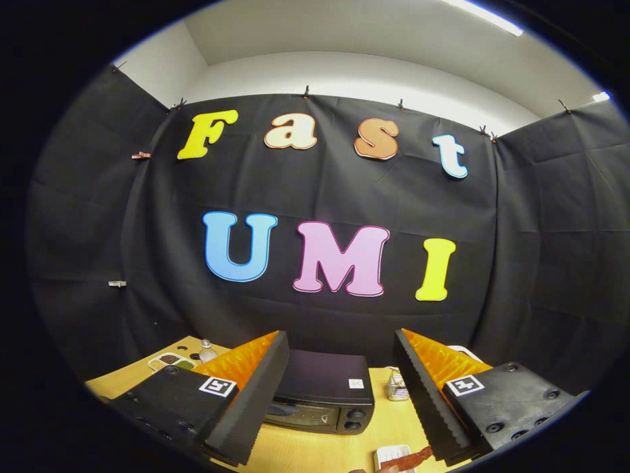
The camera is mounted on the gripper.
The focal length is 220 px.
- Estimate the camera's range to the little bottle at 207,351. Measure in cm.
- about 47 cm
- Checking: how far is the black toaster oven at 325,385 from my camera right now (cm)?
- about 35 cm
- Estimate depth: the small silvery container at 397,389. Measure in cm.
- about 44 cm
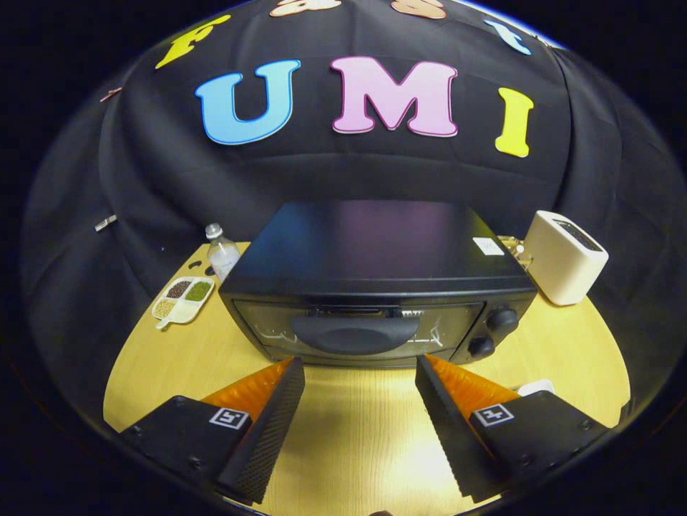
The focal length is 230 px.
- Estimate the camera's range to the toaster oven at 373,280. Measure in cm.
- about 20 cm
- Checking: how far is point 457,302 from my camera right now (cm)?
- about 18 cm
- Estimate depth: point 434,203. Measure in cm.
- about 34 cm
